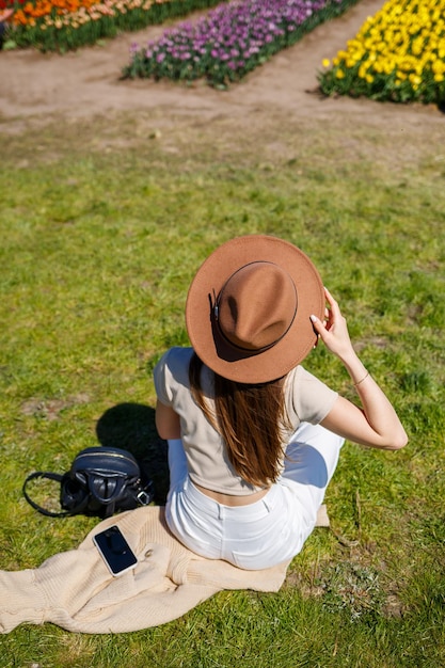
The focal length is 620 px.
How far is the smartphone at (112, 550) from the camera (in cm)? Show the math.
Opposite edges: (103, 530), (127, 570)
True span across the view: about 21.9 cm
Span in the image = sqrt((127 - 103)^2 + (570 - 530)^2) = 47 px
Distance from the camera = focal length * true span / span in the image = 620 * 21.9 / 47 = 288.9 cm
